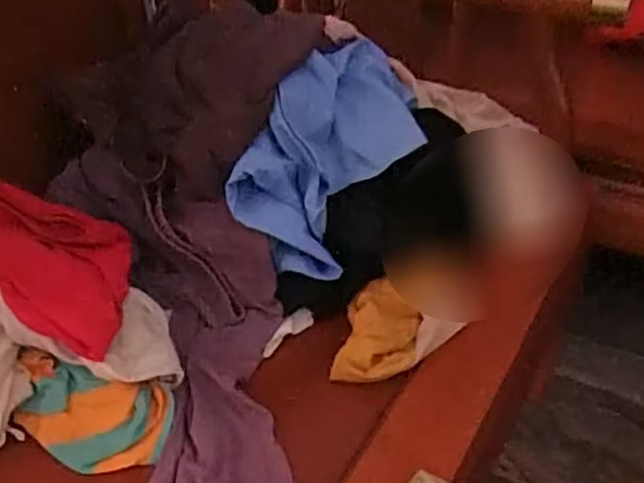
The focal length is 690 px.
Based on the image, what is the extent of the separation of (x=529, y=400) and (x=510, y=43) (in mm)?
533

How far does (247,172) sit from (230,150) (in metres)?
0.037

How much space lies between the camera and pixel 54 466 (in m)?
0.585

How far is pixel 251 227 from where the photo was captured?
632mm

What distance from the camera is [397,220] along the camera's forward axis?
71.7 centimetres

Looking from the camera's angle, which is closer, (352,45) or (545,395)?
(352,45)

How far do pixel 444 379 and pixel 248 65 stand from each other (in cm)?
44.0

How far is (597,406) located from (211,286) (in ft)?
2.335

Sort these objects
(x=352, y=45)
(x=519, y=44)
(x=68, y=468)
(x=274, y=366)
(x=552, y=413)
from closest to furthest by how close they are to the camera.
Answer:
1. (x=68, y=468)
2. (x=274, y=366)
3. (x=352, y=45)
4. (x=519, y=44)
5. (x=552, y=413)

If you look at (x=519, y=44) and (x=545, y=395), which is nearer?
(x=519, y=44)

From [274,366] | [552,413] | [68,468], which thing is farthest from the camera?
[552,413]

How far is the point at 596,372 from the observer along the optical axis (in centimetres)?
110.9

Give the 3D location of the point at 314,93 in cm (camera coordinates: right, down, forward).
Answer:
(-0.7, -14.1, 67.5)

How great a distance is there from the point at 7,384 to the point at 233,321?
216 millimetres

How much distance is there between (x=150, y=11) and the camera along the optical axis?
833mm

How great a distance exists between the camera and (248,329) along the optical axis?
2.267ft

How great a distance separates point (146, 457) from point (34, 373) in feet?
0.429

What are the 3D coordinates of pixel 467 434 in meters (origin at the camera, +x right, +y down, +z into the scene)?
(0.126, 0.168, 0.587)

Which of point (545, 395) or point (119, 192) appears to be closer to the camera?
point (119, 192)

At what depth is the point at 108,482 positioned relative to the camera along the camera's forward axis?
1.878 feet

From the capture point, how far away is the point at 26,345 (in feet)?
1.924

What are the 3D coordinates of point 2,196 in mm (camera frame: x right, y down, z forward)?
(-286, -40, 620)

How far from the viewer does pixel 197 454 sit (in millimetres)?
573
